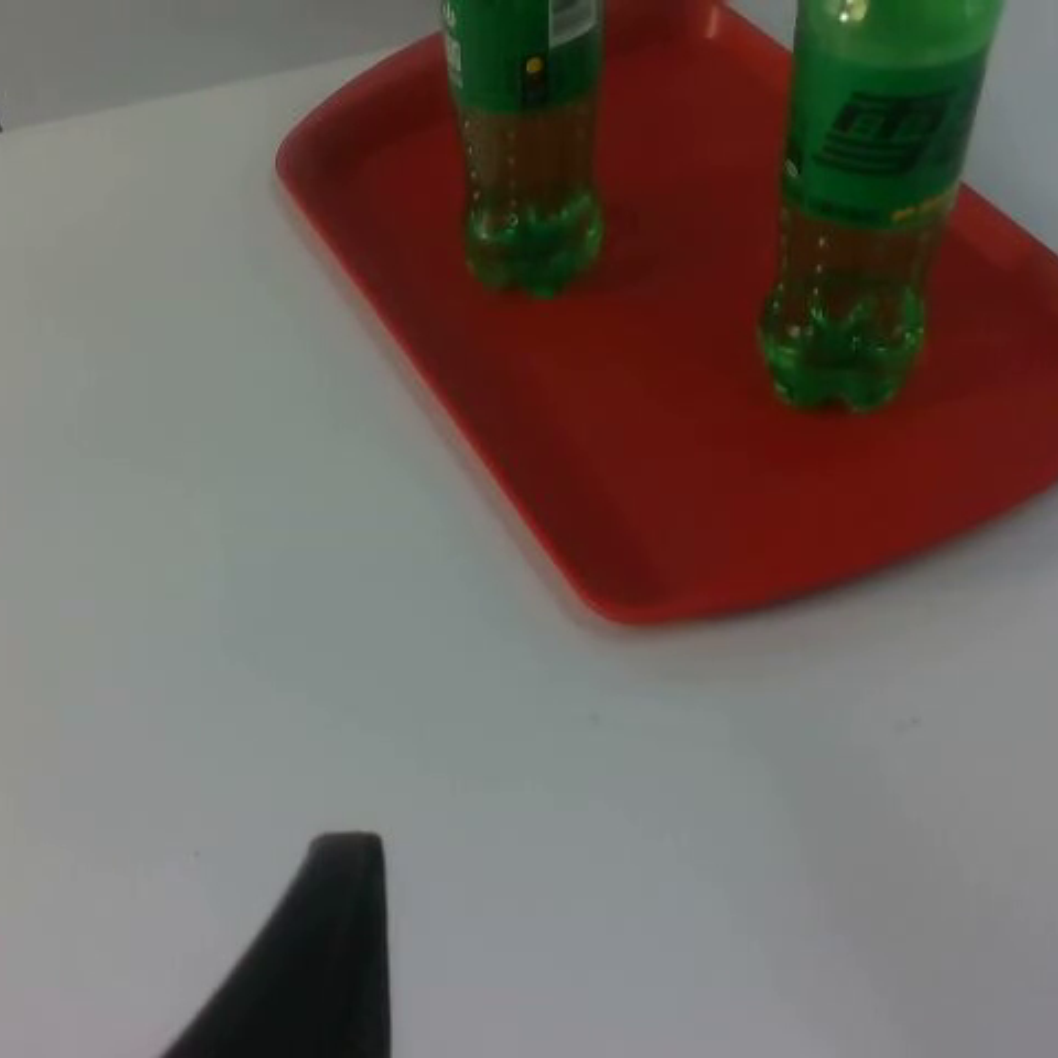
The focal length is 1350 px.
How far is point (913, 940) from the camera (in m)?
0.401
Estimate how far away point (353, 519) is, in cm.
52.3
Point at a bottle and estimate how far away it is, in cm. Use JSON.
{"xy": [889, 71], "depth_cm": 41.4}
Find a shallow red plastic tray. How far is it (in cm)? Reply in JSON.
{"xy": [684, 497], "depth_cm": 51.2}
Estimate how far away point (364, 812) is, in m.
0.443
